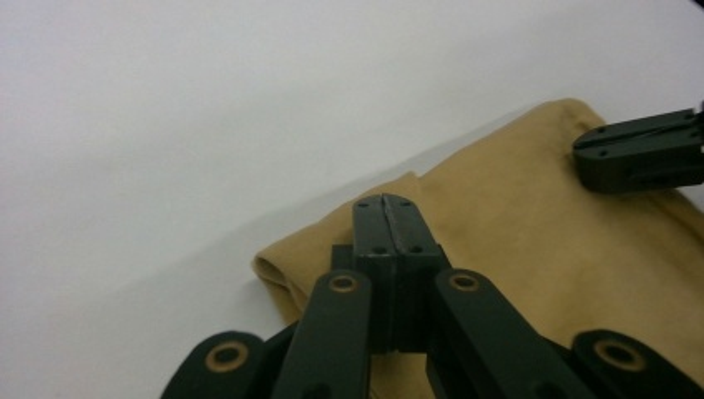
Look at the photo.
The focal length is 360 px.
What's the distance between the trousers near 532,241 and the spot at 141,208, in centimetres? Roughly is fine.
Best guess: 14 cm.
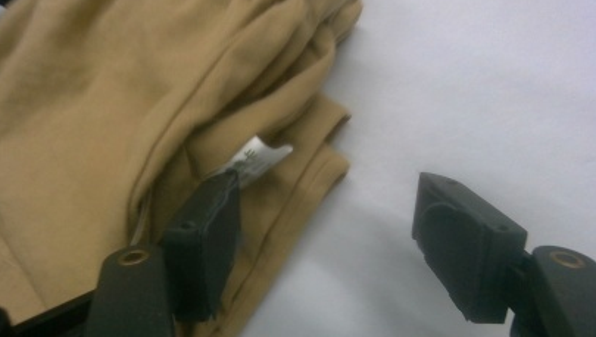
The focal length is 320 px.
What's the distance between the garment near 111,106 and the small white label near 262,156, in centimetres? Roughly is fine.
Best guess: 7 cm.
